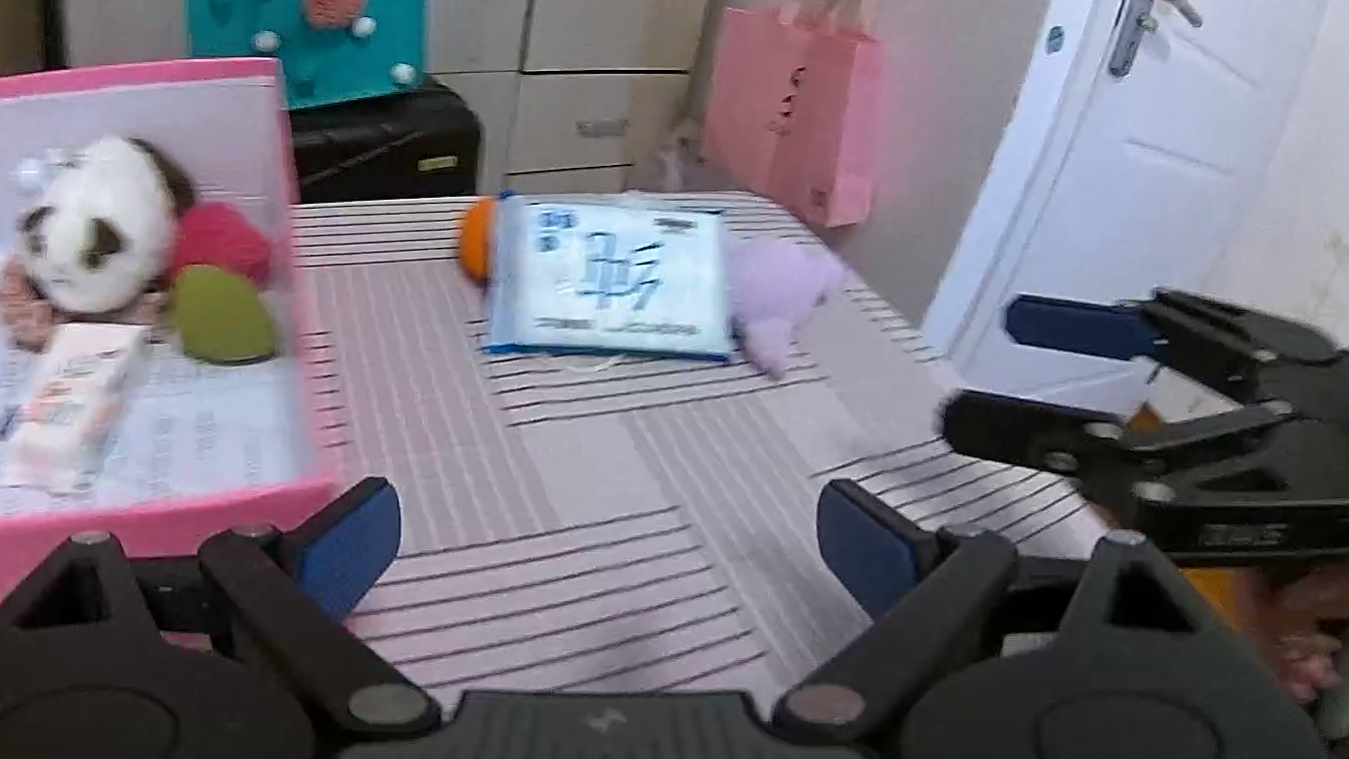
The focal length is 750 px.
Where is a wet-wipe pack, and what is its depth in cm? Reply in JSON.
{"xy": [581, 278], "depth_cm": 37.2}
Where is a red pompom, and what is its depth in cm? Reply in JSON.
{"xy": [215, 237], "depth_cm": 33.2}
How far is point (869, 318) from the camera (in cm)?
46.3
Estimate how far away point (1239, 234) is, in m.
1.140
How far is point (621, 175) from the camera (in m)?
1.401
